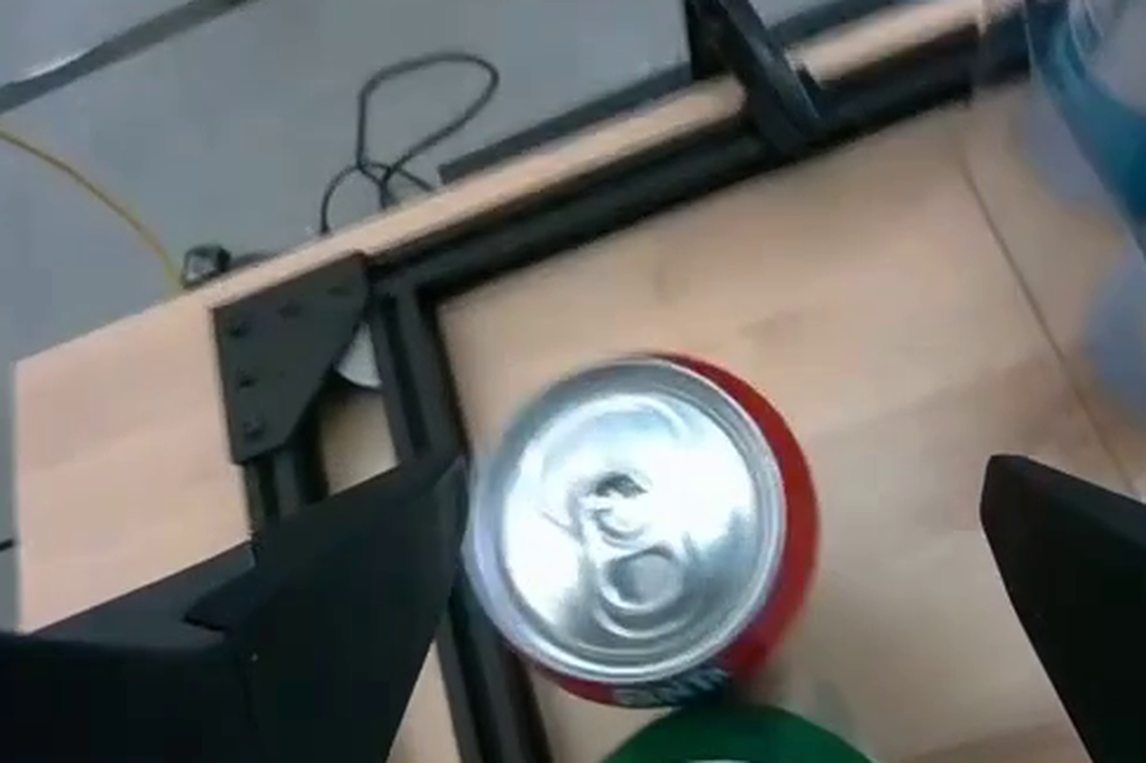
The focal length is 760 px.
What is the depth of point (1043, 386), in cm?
24.1
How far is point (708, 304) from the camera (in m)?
0.27
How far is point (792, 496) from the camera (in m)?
0.13
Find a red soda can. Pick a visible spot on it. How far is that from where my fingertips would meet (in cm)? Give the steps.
Where the fingertips would meet: at (730, 492), depth ≈ 11.0 cm
Red soda can: at (635, 524), depth ≈ 12.9 cm
Ahead = object depth - fingertip depth = 12.9 - 11.0 = 1.9 cm
Right of the fingertips ≈ -1.4 cm
Down from the fingertips ≈ 0.9 cm
Total distance = sqrt(ahead^2 + right^2 + down^2) = sqrt(1.9^2 + (-1.4)^2 + 0.9^2) = 2.5 cm
